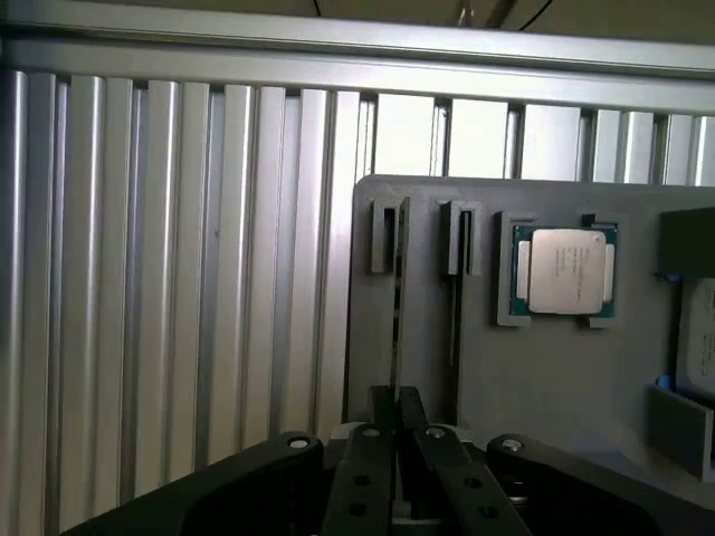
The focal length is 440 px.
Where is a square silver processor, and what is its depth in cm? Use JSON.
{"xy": [566, 268], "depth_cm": 21.5}
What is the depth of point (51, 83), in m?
0.23
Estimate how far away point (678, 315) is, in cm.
23.1
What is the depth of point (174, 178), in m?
0.23
